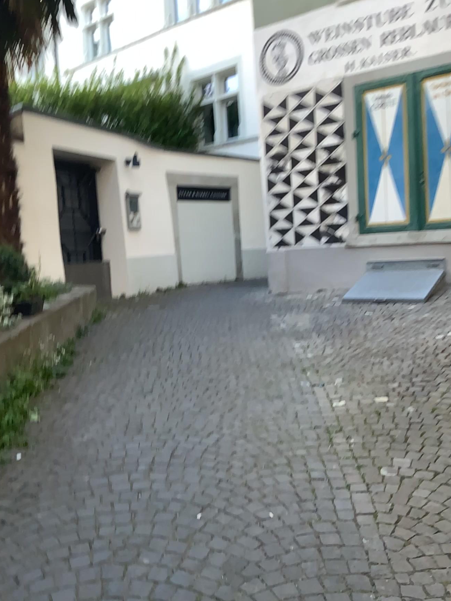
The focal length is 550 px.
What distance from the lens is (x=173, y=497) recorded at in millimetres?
2395

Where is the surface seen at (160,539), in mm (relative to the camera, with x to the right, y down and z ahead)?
(-248, 909, 2106)

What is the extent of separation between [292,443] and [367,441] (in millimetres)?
392

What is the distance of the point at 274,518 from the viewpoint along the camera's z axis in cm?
224

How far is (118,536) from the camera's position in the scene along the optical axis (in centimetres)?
212

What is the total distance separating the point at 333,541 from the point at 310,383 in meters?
1.88

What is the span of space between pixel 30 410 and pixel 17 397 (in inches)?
4.8

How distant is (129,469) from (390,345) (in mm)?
2767

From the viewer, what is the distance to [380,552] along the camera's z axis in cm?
201

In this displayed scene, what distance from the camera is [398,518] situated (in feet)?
7.26

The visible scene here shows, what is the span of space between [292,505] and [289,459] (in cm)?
43

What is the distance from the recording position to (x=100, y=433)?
10.0 ft

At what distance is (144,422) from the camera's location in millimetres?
3202

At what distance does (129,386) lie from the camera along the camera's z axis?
3872mm

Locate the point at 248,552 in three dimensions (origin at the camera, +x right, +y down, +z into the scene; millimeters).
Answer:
(83, 920, 2026)

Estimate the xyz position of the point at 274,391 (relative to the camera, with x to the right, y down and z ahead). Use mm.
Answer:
(332, 625, 3785)

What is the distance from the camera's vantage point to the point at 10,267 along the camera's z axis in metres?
4.30
